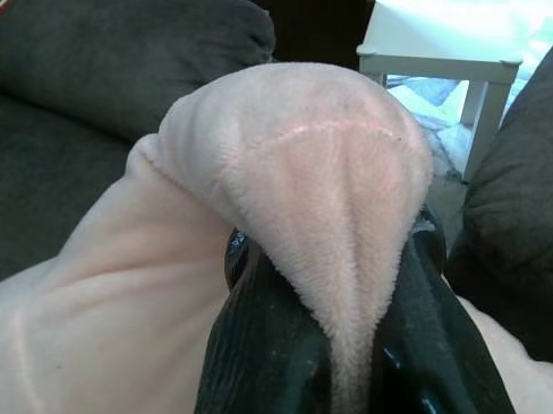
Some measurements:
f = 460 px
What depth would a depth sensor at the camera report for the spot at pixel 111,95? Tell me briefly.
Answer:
Estimated at 593 millimetres.
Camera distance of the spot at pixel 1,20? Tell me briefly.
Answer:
761 millimetres from the camera.
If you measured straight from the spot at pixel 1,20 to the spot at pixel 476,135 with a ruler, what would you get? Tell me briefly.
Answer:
Looks like 952 millimetres.
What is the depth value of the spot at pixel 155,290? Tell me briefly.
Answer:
Roughly 118 millimetres from the viewpoint.
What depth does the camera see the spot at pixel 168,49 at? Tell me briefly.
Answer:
Roughly 583 millimetres from the viewpoint.
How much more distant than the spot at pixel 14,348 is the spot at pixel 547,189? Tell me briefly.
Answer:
The gap is 220 millimetres.
